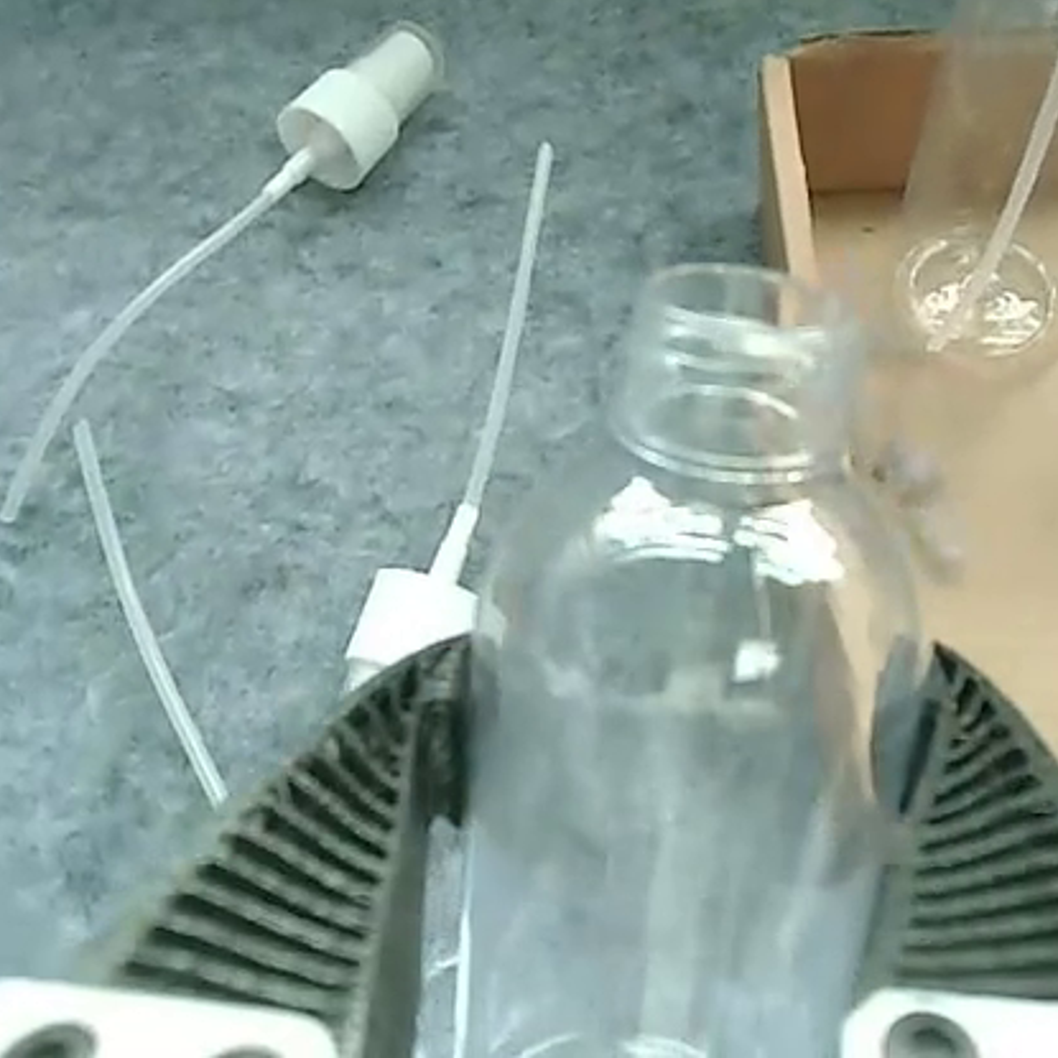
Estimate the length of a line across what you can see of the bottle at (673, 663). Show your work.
Actual size ≈ 4.3 cm
Endpoints: (473, 657), (921, 671)
Size in pixels = √((921 - 473)² + (671 - 657)²) = 448 px
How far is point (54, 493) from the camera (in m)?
0.235
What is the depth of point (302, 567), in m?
0.224
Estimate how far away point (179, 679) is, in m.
0.214
